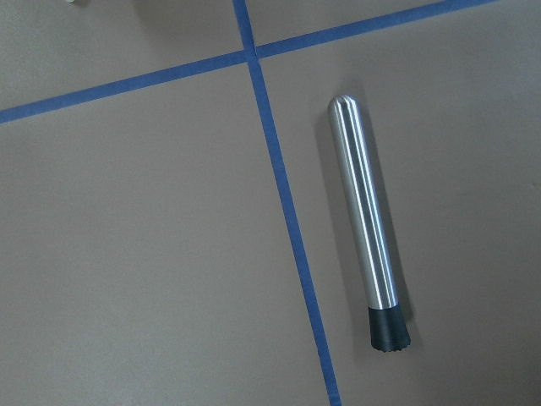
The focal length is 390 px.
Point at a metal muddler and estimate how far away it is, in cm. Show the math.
Location: (390, 334)
Opposite edges: (336, 96), (393, 350)
Size in pixels = √((393 - 336)² + (350 - 96)²) = 260 px
Actual size ≈ 20.8 cm
Distance = focal length · actual size / size in pixels = 390 · 20.8 / 260 = 31.2 cm
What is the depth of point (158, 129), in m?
0.32
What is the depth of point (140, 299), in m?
0.34
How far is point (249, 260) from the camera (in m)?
0.33
